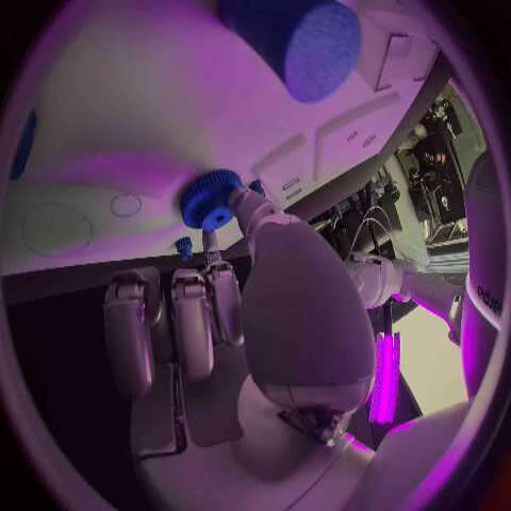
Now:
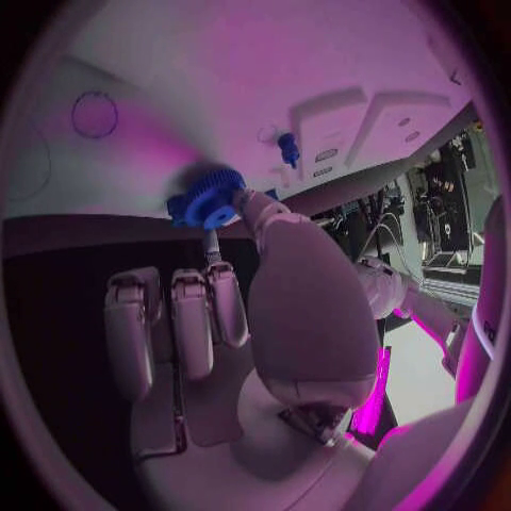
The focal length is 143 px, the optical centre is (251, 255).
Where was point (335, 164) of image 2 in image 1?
[303, 185]
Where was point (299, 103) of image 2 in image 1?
[256, 162]
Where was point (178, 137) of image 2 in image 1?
[179, 205]
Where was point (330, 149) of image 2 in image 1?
[293, 178]
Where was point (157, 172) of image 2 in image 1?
[167, 227]
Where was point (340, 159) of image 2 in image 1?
[304, 181]
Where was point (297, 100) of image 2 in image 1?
[254, 161]
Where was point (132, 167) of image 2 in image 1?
[150, 227]
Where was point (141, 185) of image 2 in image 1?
[156, 236]
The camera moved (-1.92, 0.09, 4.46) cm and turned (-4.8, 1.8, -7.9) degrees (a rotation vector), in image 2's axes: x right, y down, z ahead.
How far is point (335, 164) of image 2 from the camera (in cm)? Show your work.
In image 1: (303, 185)
Lens distortion: too large to triangulate
Depth ≈ 14.6 cm
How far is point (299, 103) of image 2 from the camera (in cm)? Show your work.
In image 1: (256, 162)
Lens distortion: too large to triangulate
Depth ≈ 6.7 cm
